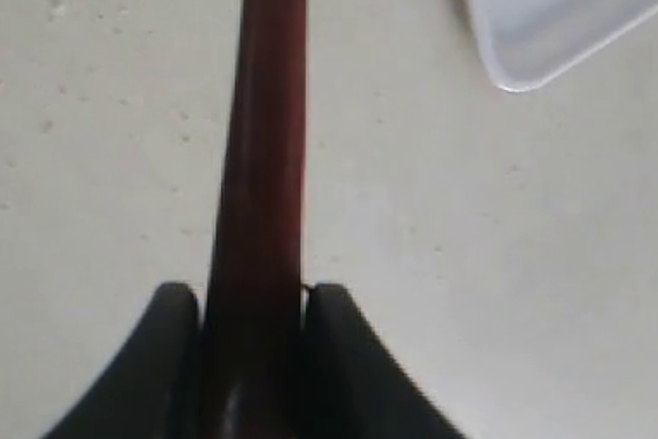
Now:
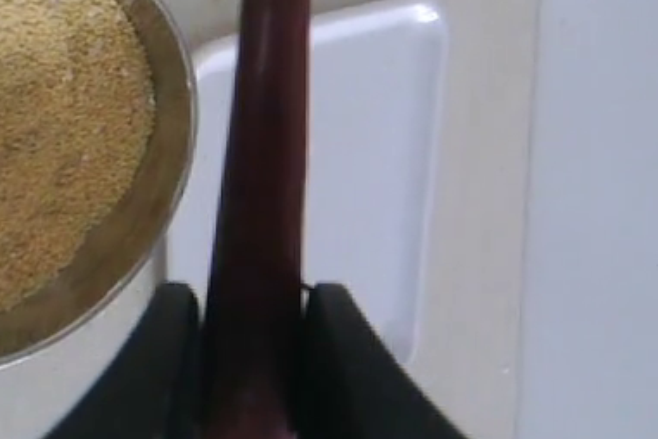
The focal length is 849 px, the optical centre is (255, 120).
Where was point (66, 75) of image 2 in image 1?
out of view
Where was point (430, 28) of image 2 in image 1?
out of view
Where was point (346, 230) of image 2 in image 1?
out of view
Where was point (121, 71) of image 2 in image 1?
out of view
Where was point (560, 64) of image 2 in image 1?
out of view
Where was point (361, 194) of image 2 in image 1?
out of view
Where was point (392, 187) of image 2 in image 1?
out of view
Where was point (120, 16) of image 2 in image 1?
out of view
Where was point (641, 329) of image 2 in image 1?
out of view
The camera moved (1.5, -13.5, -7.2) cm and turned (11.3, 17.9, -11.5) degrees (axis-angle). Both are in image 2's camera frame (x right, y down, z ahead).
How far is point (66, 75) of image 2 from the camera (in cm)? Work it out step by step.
Match in image 1: out of view, so can't triangulate
Depth ≈ 29.3 cm
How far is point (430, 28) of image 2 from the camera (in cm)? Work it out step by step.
Match in image 1: out of view, so can't triangulate
Depth ≈ 48.0 cm
